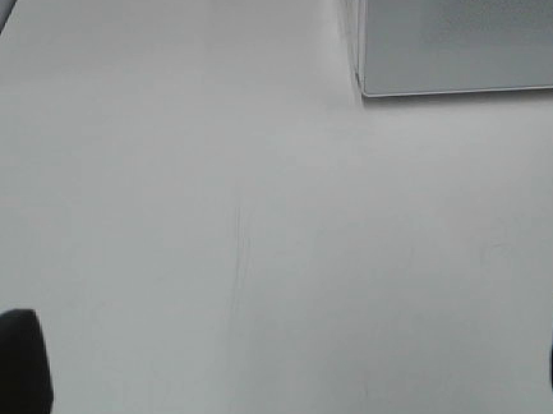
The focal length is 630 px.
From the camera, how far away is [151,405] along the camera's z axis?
38.5 centimetres

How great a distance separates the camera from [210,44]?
61.5 cm

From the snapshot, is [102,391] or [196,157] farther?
[196,157]

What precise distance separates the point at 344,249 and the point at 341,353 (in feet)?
0.261

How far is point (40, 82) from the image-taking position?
1.952ft

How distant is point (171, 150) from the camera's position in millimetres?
525

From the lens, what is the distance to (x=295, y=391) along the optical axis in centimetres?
38.3

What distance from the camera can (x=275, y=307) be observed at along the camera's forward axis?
421mm

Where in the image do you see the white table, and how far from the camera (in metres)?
(219,205), 0.482 metres

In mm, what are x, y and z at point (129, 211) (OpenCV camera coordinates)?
(-111, 3, 484)

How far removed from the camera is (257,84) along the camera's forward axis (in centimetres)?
57.1

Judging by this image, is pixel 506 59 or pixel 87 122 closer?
pixel 506 59

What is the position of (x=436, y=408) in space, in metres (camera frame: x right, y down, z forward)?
(0.093, 0.117, 0.370)

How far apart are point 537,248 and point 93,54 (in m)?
0.439

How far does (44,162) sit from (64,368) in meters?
0.191

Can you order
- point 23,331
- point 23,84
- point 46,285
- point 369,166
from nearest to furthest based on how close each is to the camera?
point 23,331 < point 46,285 < point 369,166 < point 23,84

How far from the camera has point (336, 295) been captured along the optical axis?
423mm

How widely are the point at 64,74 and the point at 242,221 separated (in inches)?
10.02
